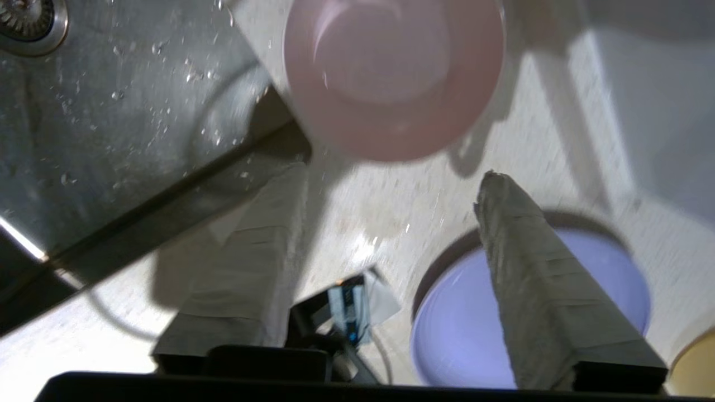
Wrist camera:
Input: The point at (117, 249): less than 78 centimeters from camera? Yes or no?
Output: yes
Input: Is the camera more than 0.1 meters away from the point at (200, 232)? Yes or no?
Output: yes
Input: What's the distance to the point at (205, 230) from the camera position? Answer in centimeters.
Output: 27.7 centimeters
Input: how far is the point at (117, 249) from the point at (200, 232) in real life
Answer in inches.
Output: 11.6 inches
